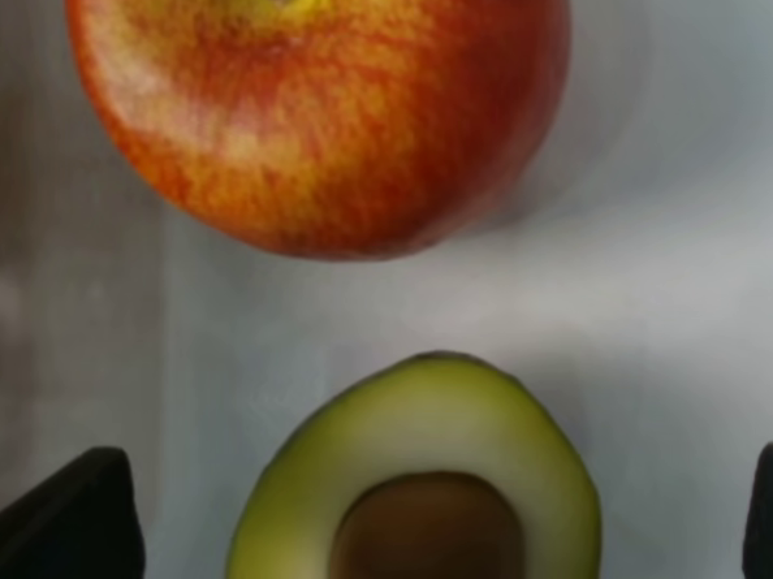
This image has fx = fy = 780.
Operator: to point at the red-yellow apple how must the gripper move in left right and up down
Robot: 1.7 centimetres left / 5.6 centimetres up
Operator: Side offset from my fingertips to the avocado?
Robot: 0.3 centimetres left
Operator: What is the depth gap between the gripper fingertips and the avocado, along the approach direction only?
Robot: 0.8 centimetres
